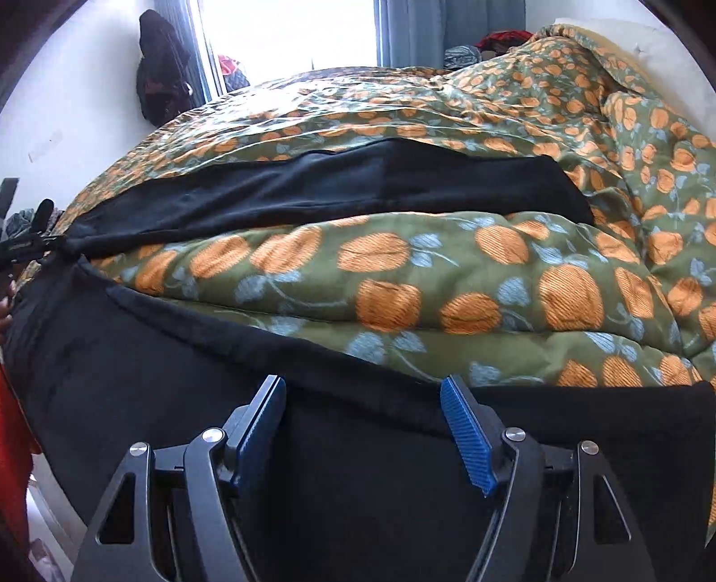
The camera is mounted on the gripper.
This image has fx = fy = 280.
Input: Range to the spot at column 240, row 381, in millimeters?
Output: 119
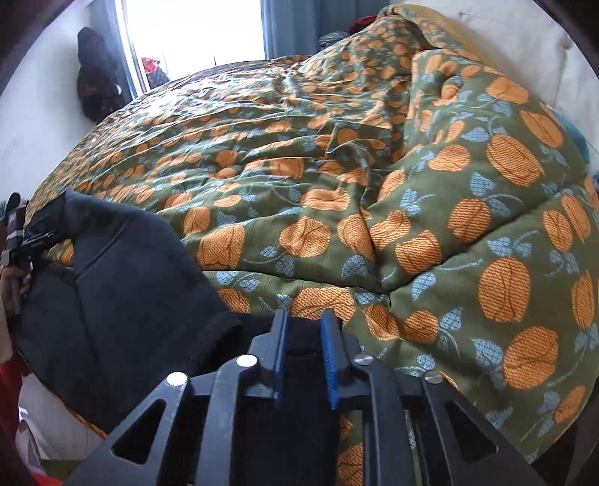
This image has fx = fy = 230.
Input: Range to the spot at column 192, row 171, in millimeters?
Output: 314
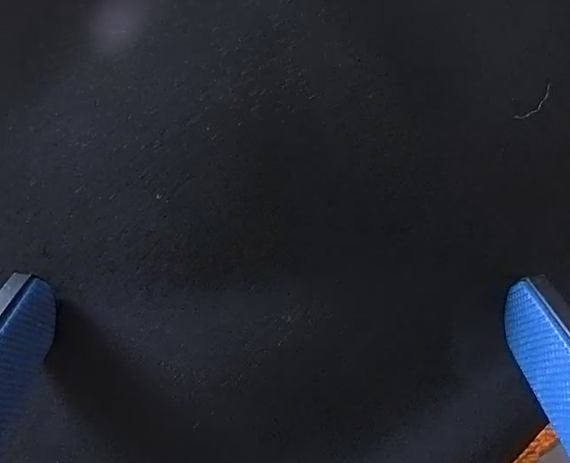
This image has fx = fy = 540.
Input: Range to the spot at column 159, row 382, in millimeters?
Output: 108
